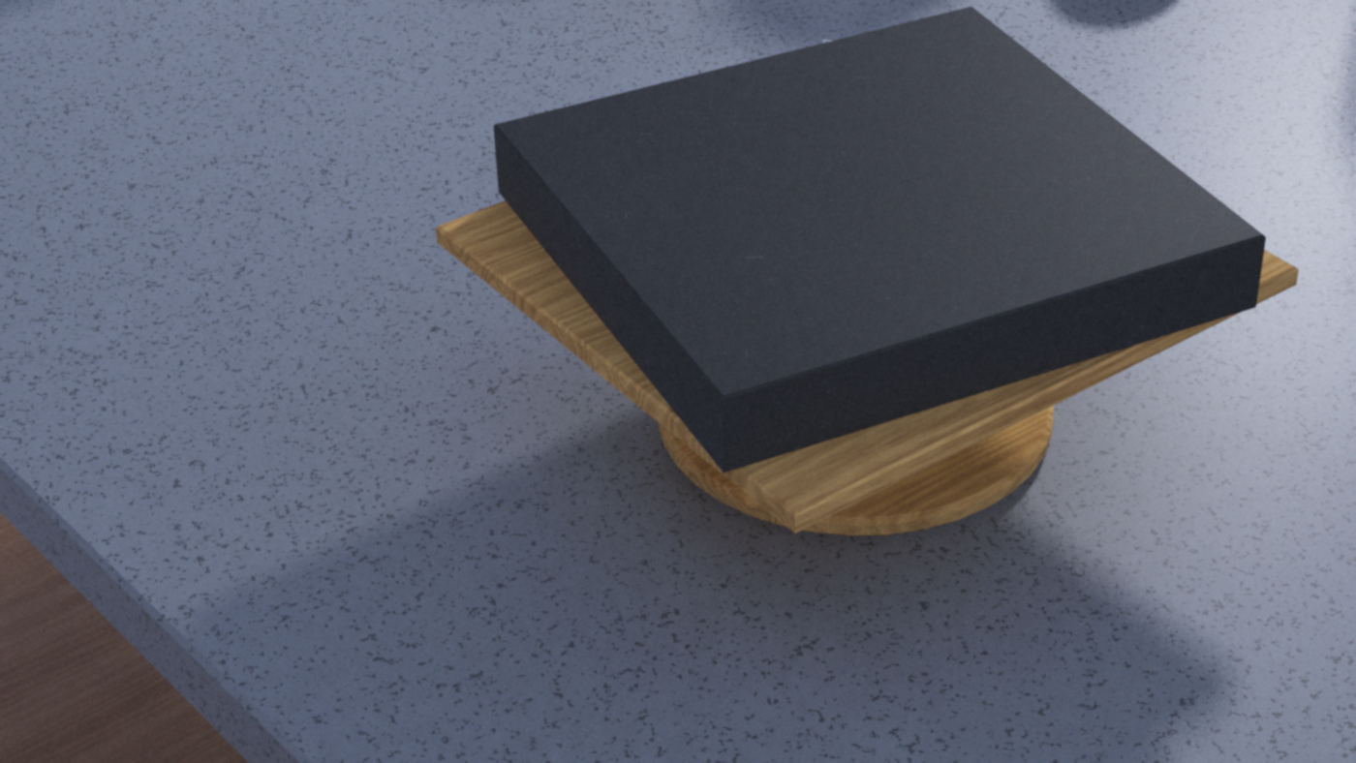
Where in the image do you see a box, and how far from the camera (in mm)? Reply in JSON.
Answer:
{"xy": [868, 230], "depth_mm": 745}

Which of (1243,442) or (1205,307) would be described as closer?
(1205,307)

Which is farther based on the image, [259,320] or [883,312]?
[259,320]

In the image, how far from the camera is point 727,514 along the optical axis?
0.787 m

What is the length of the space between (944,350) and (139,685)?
1.054 metres

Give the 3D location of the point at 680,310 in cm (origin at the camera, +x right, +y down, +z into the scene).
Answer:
(0.1, -2.1, 71.1)

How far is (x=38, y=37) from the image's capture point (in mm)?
1076

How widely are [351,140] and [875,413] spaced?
36.5 centimetres

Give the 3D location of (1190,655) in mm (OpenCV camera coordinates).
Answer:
(157, 84, 726)

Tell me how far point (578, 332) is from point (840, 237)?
0.288 feet

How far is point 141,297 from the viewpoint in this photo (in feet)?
2.955

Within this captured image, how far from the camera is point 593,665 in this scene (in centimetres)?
72.9

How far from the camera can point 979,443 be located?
802 millimetres

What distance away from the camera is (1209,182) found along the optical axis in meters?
0.950

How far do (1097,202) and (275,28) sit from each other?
0.463 meters

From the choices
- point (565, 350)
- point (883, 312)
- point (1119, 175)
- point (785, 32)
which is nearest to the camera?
point (883, 312)

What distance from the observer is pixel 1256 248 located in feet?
2.423

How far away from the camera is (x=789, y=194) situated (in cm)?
76.4
